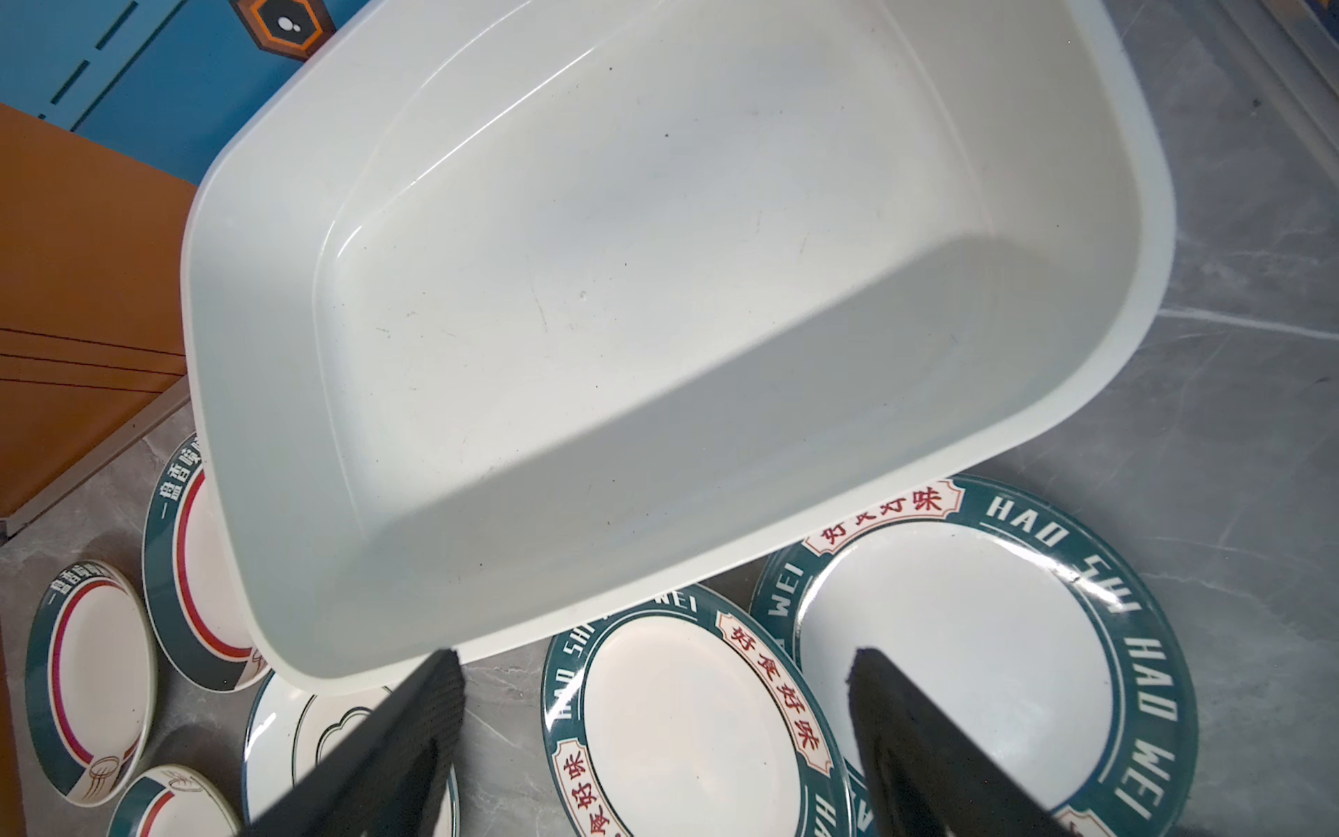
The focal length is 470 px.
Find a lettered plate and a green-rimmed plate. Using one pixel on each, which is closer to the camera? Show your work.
Lettered plate: at (964, 579), depth ≈ 23.1 cm
Green-rimmed plate: at (192, 602), depth ≈ 41.0 cm
Compare the depths: 23.1 < 41.0
Closer: lettered plate
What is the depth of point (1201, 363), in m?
0.211
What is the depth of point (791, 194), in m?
0.266
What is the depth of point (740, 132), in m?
0.278
